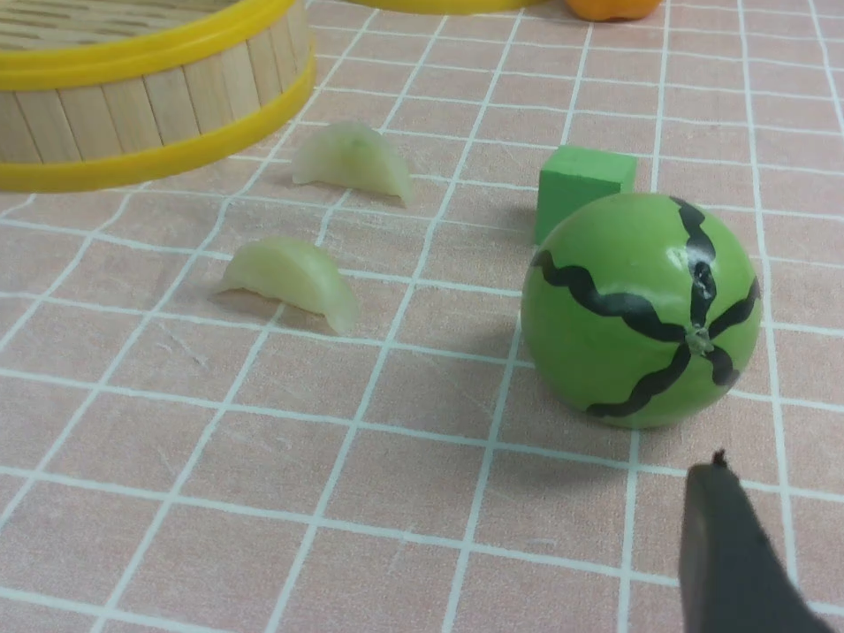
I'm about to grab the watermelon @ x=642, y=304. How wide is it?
3.0 inches.
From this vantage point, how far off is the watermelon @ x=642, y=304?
9.4 inches.
